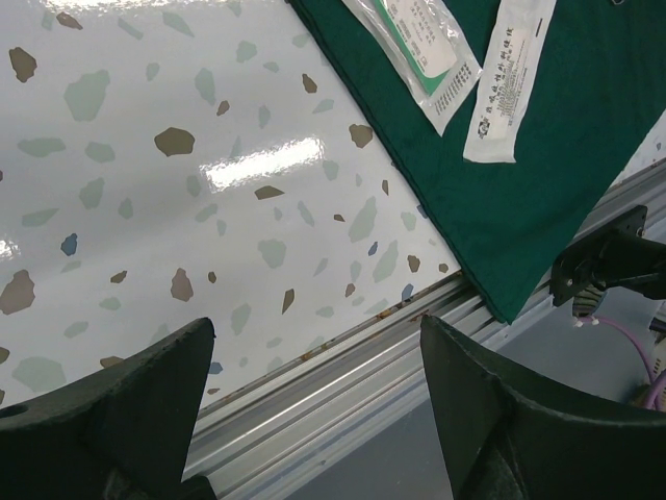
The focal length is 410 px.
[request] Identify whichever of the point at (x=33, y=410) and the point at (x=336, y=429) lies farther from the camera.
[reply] the point at (x=336, y=429)
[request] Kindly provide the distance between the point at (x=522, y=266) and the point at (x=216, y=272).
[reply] approx. 12.4 in
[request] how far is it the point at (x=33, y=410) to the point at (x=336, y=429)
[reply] approx. 12.1 in
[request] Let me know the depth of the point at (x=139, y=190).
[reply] approx. 8.0 in
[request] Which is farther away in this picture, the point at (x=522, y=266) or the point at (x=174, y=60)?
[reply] the point at (x=522, y=266)
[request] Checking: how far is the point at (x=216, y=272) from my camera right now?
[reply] approx. 9.5 in
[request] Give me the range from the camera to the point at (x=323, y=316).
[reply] approx. 11.8 in
